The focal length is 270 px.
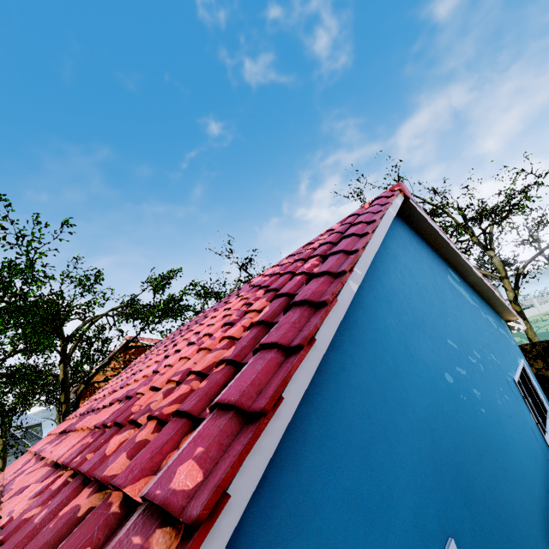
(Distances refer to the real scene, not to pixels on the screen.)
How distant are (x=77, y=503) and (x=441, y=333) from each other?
459 centimetres

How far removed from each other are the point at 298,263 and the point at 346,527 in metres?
3.01

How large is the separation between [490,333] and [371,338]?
16.9 feet

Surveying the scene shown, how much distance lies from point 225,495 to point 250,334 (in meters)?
1.40

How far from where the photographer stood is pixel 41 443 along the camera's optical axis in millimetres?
6840

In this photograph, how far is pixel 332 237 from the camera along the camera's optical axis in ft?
13.4

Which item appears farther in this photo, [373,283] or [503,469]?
[503,469]

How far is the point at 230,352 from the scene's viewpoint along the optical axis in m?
2.26

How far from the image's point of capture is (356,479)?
1973 mm

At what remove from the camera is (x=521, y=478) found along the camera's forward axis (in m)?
3.97

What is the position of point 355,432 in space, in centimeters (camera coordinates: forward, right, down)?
(215, 64, 124)

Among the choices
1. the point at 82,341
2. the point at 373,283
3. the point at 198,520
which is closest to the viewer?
the point at 198,520

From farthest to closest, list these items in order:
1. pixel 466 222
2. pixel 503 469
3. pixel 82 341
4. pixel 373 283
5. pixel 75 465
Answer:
1. pixel 82 341
2. pixel 466 222
3. pixel 503 469
4. pixel 373 283
5. pixel 75 465

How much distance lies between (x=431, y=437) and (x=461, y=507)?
2.12 ft

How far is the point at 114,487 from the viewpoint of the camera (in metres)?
1.58

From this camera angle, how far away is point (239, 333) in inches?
115

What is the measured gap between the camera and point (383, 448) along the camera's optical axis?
2.29 meters

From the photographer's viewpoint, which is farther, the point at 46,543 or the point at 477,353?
the point at 477,353

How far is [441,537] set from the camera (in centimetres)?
231

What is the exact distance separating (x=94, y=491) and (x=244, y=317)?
189cm

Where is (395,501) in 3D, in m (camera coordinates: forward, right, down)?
(2.14, 0.94, 1.77)

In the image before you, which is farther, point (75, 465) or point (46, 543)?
point (75, 465)

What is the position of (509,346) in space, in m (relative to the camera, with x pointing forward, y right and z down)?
(6.92, 5.92, 1.81)
